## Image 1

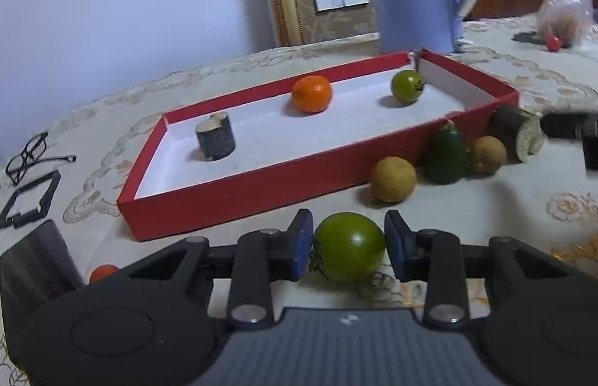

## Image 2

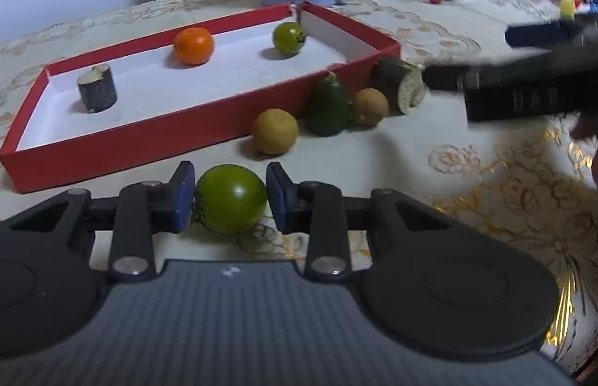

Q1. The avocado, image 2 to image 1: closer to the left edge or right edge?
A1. right edge

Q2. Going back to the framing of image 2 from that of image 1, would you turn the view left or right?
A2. right

